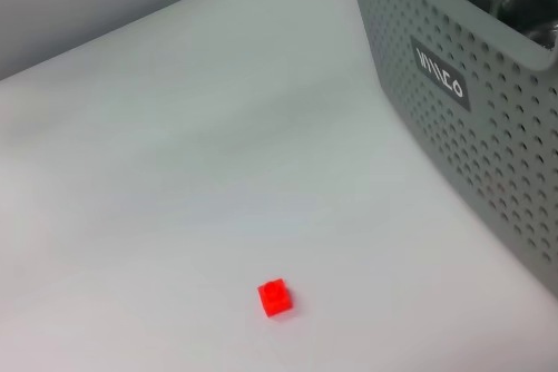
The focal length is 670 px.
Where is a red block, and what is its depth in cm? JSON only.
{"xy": [275, 296], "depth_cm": 38.9}
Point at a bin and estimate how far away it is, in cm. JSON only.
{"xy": [472, 59], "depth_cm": 29.9}
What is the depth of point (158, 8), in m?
0.785
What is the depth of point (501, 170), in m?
0.319
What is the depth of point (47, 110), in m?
0.668
